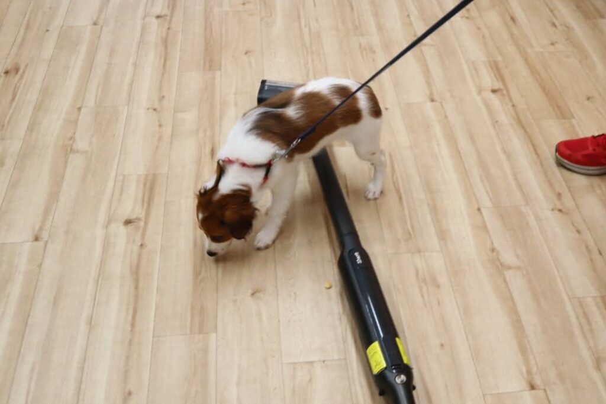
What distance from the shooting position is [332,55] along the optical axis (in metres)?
2.53

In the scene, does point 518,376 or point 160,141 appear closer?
point 518,376

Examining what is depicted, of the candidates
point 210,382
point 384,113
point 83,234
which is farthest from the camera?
point 384,113

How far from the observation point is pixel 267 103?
5.49 ft

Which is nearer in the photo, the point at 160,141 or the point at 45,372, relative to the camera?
the point at 45,372

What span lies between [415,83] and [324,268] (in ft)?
3.33

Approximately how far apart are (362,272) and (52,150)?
1259 millimetres

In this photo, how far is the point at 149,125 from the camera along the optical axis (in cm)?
221

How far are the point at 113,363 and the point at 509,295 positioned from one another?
1173 mm

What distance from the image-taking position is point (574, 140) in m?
2.09

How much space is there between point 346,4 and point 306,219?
4.52 ft

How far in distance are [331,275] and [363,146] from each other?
416 millimetres

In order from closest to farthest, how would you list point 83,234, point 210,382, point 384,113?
point 210,382, point 83,234, point 384,113

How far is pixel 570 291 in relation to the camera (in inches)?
68.9

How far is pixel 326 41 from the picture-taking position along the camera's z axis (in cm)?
261

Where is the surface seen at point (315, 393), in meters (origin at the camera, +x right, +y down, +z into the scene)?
(0.03, 0.51, 1.53)

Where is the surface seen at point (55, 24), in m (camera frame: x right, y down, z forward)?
(-1.15, -0.82, 2.65)

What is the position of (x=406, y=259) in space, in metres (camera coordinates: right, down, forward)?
(0.33, 0.18, 1.82)

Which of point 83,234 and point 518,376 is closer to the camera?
point 518,376

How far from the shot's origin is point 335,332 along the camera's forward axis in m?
1.65

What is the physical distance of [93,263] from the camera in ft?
5.85

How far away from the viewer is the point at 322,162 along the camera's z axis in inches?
77.2

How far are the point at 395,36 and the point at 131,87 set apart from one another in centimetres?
121
